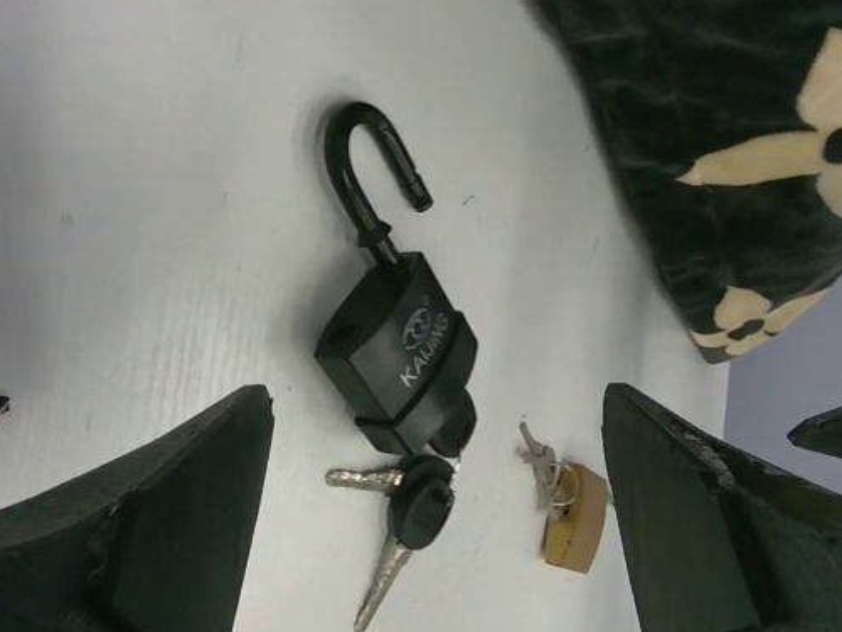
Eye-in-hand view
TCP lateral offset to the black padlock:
13mm left
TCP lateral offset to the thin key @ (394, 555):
17mm left
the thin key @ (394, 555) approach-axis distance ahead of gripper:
9mm
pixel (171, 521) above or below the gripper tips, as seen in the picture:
below
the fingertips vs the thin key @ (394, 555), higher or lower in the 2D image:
higher
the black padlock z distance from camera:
212mm
